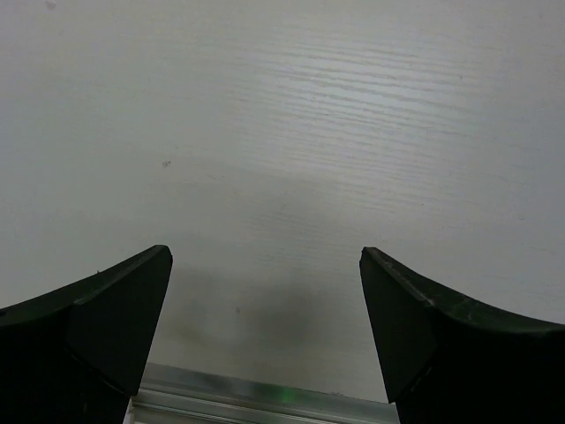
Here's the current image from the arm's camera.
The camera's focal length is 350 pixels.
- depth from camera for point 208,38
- 8.4 inches.
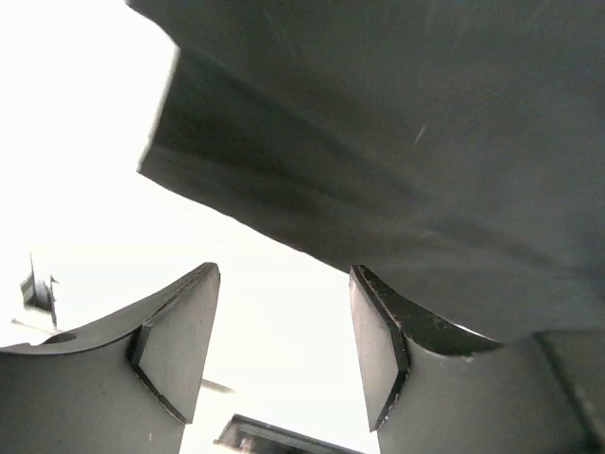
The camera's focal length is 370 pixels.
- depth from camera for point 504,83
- 5.6 inches.
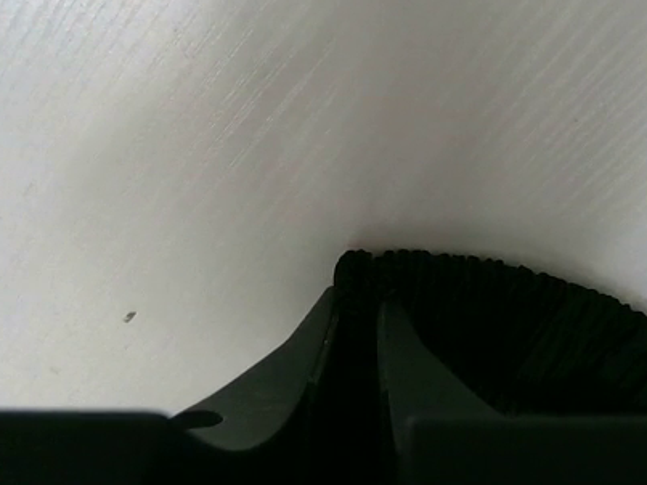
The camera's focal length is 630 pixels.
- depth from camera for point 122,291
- 5.7 inches.
